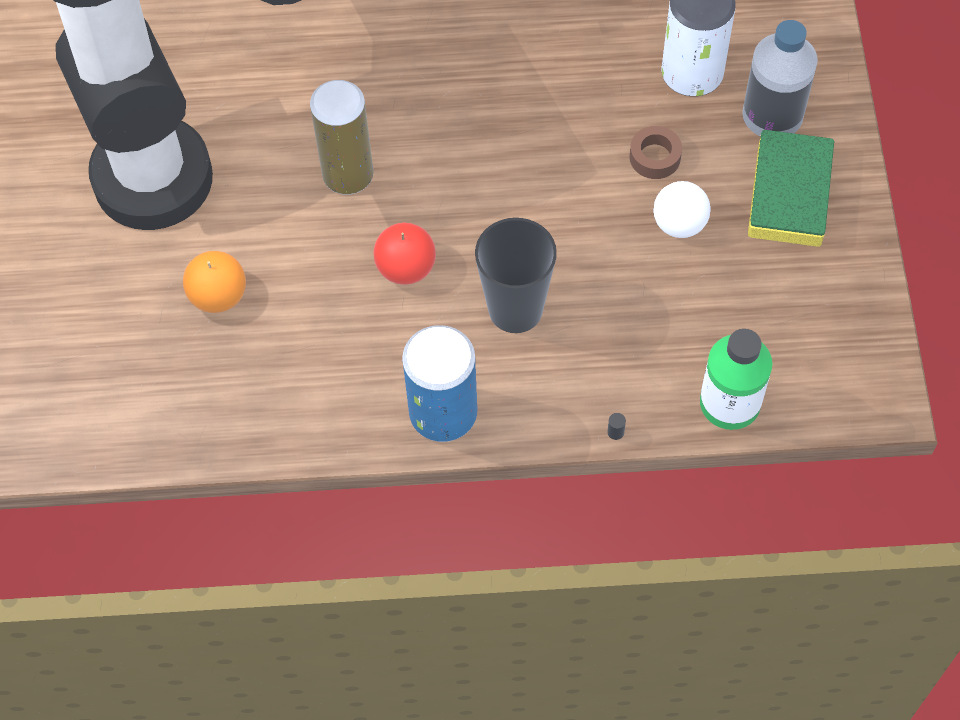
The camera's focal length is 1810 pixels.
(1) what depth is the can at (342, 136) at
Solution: roughly 5.8 ft
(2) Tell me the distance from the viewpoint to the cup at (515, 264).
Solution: roughly 5.8 ft
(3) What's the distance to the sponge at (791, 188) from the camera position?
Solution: roughly 6.0 ft
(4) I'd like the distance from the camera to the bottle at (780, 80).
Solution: roughly 5.9 ft
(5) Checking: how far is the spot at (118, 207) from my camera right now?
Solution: roughly 6.0 ft
